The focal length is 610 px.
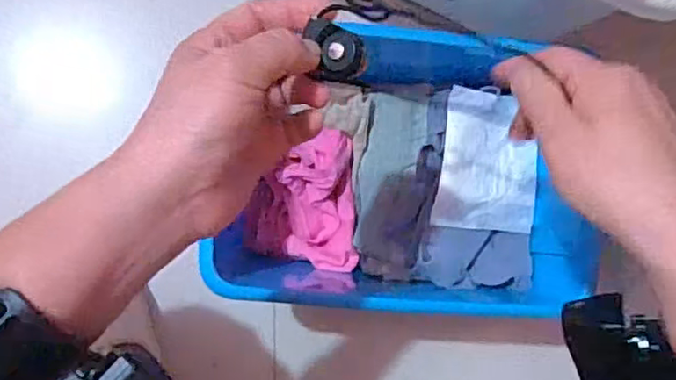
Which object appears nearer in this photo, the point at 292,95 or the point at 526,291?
the point at 292,95

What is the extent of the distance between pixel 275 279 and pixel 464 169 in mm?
210

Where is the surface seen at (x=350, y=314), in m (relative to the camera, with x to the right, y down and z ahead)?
(0.014, 0.139, 0.680)

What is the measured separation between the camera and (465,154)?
0.551m

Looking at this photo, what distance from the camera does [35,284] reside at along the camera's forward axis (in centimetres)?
23.2

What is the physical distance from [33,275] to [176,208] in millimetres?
61

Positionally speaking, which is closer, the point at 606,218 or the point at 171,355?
the point at 606,218

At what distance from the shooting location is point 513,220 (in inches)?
22.52

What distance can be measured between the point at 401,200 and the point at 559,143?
0.285 metres

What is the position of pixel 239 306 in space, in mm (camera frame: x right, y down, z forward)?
(-105, 125, 650)

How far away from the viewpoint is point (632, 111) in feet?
0.974

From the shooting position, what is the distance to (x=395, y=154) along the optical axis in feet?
1.931

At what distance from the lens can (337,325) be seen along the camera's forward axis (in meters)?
0.679

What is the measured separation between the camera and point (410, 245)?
0.567 meters

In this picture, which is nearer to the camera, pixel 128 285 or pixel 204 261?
pixel 128 285

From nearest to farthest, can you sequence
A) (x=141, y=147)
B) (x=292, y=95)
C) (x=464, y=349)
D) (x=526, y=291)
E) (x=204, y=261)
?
1. (x=141, y=147)
2. (x=292, y=95)
3. (x=204, y=261)
4. (x=526, y=291)
5. (x=464, y=349)

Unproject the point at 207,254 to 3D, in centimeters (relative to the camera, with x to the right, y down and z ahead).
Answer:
(-10.1, 4.9, 46.6)

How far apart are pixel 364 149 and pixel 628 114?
321 mm

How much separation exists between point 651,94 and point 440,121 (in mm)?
252

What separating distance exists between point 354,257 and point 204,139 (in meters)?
0.366

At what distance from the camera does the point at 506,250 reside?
574mm

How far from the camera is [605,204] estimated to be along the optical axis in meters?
0.291

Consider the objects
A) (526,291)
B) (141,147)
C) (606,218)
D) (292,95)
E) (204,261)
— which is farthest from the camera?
(526,291)
